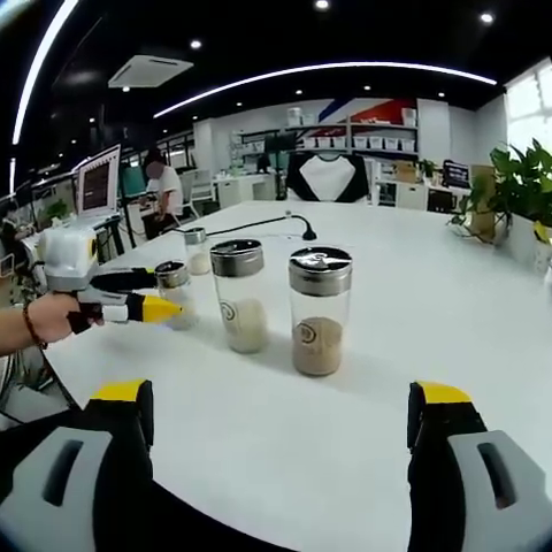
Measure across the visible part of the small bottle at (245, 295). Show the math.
Physical size ≈ 4.6 cm
Edges: (219, 300), (263, 293)
Apparent size = √((263 − 219)² + (300 − 293)²) = 45 px
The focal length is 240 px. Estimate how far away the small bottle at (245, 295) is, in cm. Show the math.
Depth = focal length × physical size / apparent size = 240 × 4.6 / 45 = 24.5 cm
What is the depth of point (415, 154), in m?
3.78
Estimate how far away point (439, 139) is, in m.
3.47
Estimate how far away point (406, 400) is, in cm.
18.8
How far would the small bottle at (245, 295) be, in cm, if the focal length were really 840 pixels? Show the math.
Depth = focal length × physical size / apparent size = 840 × 4.6 / 45 = 85.9 cm
